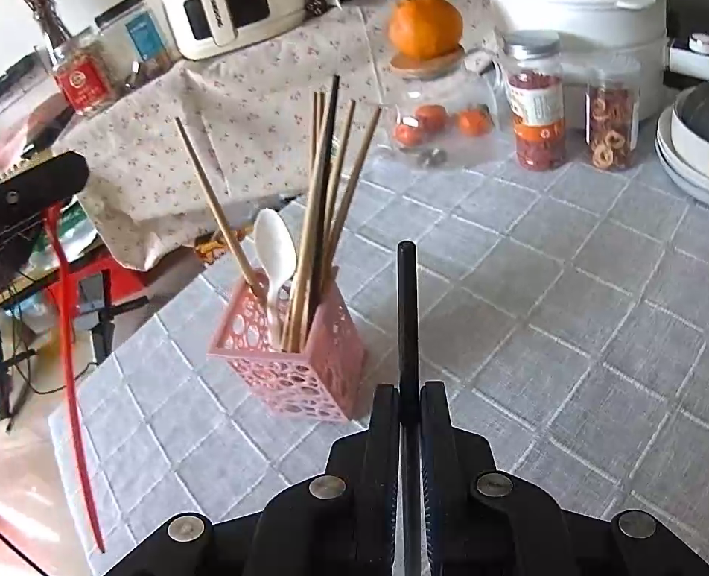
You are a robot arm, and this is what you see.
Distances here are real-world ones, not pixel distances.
how far apart point (602, 153) and point (237, 571)
I get 49.2cm.
how far apart point (90, 16) and point (517, 83)
I get 90.8cm.
how far apart point (693, 445) and point (60, 457)
I get 58.3cm.
Point (60, 457) is less than 76cm from camera, true?
yes
Of point (693, 445) and point (517, 83), which has the smaller depth?
It looks like point (693, 445) is nearer.
